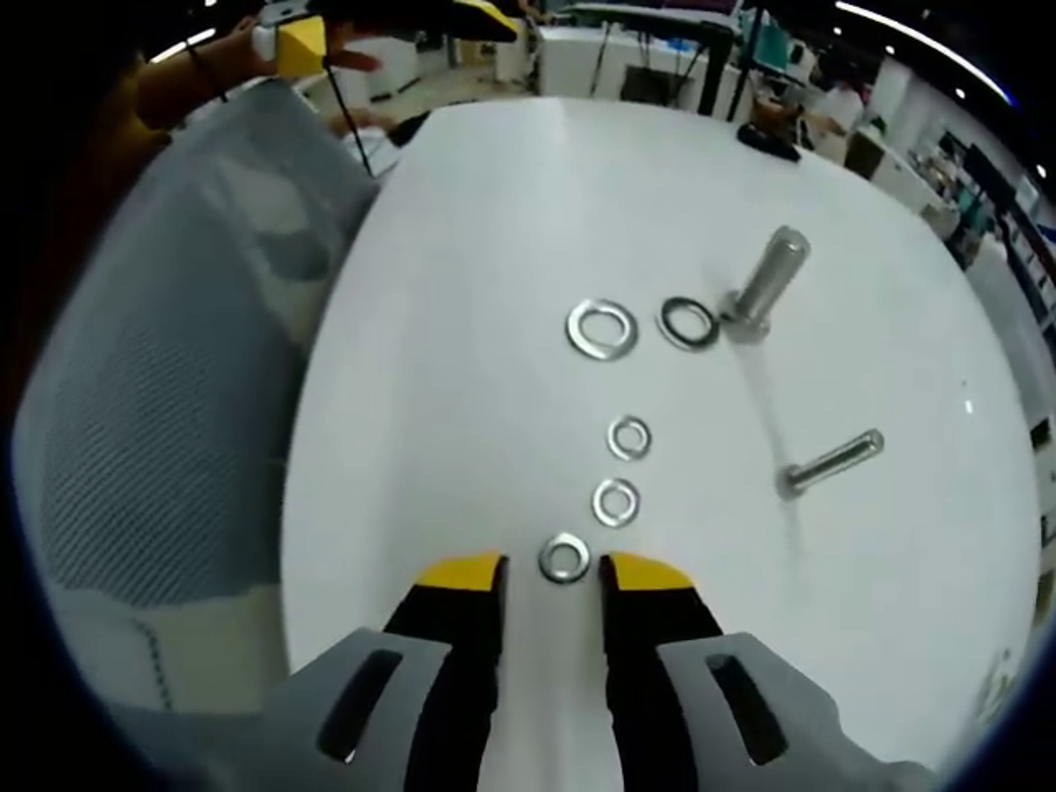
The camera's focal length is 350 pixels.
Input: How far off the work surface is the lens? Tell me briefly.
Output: The lens's height over the work surface is 13.6 centimeters.
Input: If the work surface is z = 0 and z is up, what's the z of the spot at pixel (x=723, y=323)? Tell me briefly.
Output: Measured up from the work surface, the spot at pixel (x=723, y=323) is at 0.0 centimeters.
